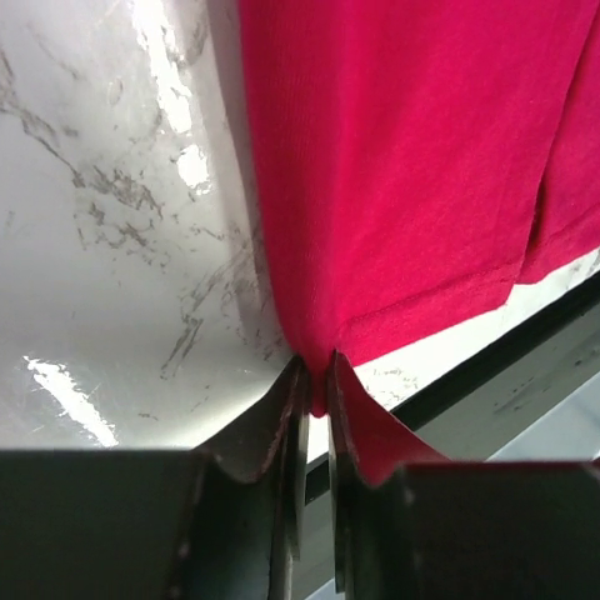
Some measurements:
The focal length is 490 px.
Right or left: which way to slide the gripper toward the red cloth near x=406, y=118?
right
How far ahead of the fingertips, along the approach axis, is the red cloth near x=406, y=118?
2.0 cm
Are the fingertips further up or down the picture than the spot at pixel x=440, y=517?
up
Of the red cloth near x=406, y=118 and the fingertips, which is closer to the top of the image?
the red cloth near x=406, y=118
